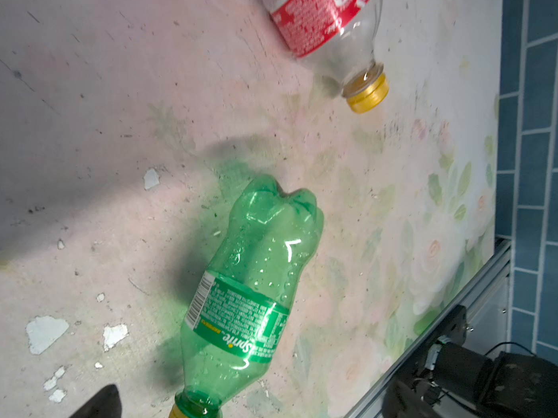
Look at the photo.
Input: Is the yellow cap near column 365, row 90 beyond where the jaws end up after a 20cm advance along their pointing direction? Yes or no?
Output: No
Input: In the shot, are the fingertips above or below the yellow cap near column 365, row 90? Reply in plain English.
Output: In the shot, the fingertips are below the yellow cap near column 365, row 90.
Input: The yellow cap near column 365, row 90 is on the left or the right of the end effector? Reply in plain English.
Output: To line up with the yellow cap near column 365, row 90, the gripper must shift right.
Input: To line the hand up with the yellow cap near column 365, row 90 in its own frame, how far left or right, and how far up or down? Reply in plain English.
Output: To line the gripper up with the yellow cap near column 365, row 90 in its own frame, it should move 89mm right and 91mm up.
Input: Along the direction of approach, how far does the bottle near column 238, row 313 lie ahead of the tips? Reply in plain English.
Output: The fingertips would come level with the bottle near column 238, row 313 after a forward move of 53mm.
